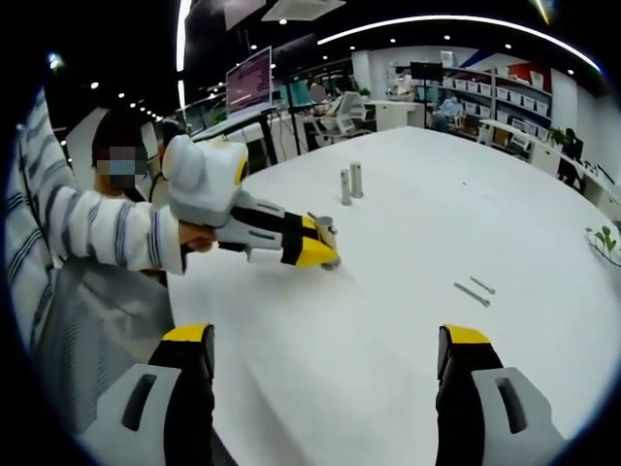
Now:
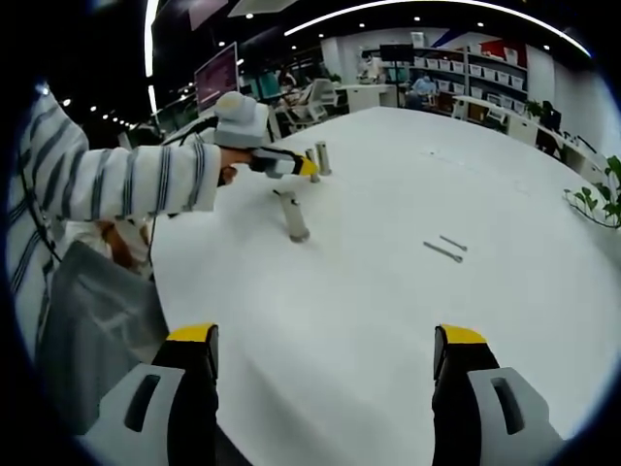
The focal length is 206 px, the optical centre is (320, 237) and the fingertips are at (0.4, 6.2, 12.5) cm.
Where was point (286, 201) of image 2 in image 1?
[323, 227]
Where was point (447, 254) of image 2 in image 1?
[476, 297]
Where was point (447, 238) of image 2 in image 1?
[477, 280]
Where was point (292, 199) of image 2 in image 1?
[329, 226]
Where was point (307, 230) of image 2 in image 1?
[338, 258]
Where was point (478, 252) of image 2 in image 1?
[505, 296]
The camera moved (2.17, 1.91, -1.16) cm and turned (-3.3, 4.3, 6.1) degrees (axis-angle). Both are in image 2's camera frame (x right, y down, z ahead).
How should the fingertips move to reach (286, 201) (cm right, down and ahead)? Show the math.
Match in image 1: (323, 227)
Lens distortion: small
Without the rotation = (323, 227) rotated by (3.3, -4.3, -6.1) degrees = (306, 216)
Parallax in x = 306 - 286 = 20 px
Pixels from centre = 306 - 320 = -14 px
Depth = (focal length * move right - pixels from centre * move ahead) / parallax = (206 * 2.17 - (-14) * (-1.16)) / 20 = (447.02 - 16.24) / 20 = 430.78 / 20 = 21.5 cm
Right of the camera = (x - centre x) * depth / focal length = (286 - 320) * 21.5 / 206 = -3.5 cm
Down from the camera = (y - centre y) * depth / focal length = (201 - 237) * 21.5 / 206 = -3.8 cm
From the fingertips = (right, down, depth) - fingertips = (-3.5, -3.8, 21.5) - (0.4, 6.2, 12.5) = (-3.9, -10.0, 9.0) cm
Would the fingertips close on that exact spot? no
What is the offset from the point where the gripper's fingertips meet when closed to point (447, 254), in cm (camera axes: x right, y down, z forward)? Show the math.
Match in image 1: (476, 297)
Lens distortion: too large to triangulate
Estimated depth ~ 20.6 cm
Right of the camera ~ 14.8 cm
Down from the camera ~ 1.9 cm
From the fingertips = (right, down, depth) - fingertips = (14.8, 1.9, 20.6) - (0.4, 6.2, 12.5) = (14.4, -4.3, 8.1) cm
Would the fingertips close on that exact spot? no
